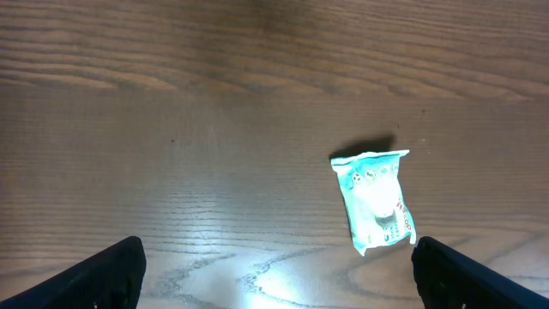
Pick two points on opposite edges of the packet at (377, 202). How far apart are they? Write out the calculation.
Physical size ≈ 11.0 cm
Endpoints: (368, 151), (386, 245)
Apparent size = sqrt((386 - 368)^2 + (245 - 151)^2) = 96 px
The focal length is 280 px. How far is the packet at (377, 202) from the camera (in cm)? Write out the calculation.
Distance from the camera = focal length * physical size / apparent size = 280 * 11.0 / 96 = 32.1 cm
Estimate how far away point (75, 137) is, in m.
0.284
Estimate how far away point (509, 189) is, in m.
0.367
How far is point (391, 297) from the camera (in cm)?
35.0
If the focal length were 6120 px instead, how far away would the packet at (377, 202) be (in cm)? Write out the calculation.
Distance from the camera = focal length * physical size / apparent size = 6120 * 11.0 / 96 = 701.2 cm
